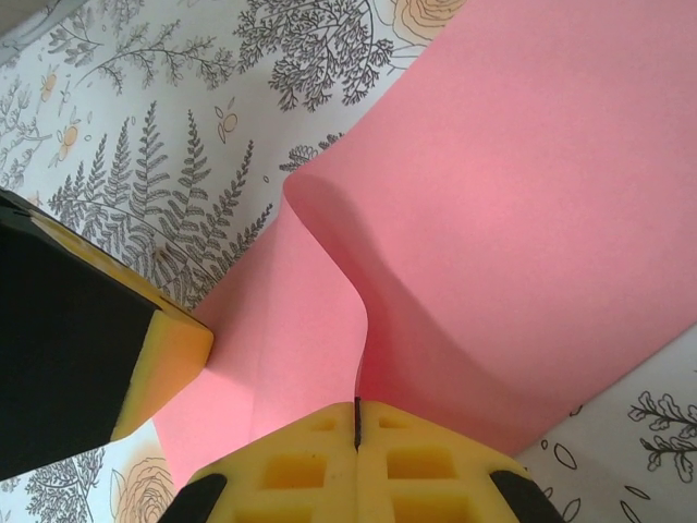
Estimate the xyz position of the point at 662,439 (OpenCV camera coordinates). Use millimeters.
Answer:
(58, 33, 79)

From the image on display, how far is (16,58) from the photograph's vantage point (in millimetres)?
293

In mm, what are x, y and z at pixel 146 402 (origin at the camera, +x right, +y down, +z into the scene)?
(-54, 37, 110)

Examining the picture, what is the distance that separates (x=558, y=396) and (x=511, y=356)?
1.2 centimetres

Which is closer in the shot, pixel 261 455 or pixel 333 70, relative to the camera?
pixel 261 455

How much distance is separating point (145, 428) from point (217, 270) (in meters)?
0.06

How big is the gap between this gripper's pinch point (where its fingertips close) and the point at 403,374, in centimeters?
1.9

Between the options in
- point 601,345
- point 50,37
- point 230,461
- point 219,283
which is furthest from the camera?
point 50,37

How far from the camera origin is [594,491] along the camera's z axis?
0.08 meters

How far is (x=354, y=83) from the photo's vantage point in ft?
0.44

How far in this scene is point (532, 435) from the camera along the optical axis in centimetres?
9.0

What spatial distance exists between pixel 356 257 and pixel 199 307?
0.07 meters

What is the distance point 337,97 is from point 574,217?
0.266 ft

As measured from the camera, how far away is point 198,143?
0.552 feet

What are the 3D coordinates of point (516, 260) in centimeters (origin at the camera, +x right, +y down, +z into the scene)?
(3.8, 0.0, 9.8)

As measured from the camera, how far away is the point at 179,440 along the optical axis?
14.1cm

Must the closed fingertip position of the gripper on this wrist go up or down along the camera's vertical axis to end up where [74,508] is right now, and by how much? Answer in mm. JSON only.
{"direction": "down", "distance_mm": 61}

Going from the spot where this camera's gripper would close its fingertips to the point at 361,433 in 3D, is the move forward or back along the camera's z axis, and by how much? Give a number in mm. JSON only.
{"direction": "back", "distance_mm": 19}

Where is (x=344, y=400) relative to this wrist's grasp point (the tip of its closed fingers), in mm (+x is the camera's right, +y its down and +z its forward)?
(-3, 1, 19)

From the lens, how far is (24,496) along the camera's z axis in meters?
0.18

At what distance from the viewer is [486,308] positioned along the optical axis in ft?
0.32

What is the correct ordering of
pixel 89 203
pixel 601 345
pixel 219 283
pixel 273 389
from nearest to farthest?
pixel 601 345 < pixel 273 389 < pixel 219 283 < pixel 89 203

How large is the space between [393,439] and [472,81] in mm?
92

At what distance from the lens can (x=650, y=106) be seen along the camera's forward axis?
9.1 centimetres

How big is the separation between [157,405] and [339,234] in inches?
2.74

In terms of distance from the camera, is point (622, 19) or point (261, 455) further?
point (622, 19)

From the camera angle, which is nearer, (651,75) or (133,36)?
(651,75)
